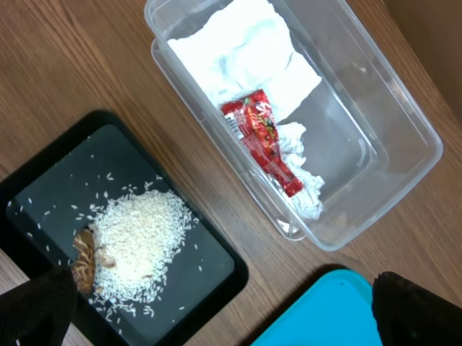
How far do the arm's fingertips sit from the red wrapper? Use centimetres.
About 29.9 centimetres.

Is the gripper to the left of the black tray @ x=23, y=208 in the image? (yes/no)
No.

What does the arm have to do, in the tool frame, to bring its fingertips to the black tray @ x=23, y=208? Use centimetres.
Left: 24.0 centimetres, then down: 12.5 centimetres, then forward: 24.0 centimetres.

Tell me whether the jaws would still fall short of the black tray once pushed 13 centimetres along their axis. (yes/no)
Yes.

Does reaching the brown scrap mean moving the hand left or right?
Left.

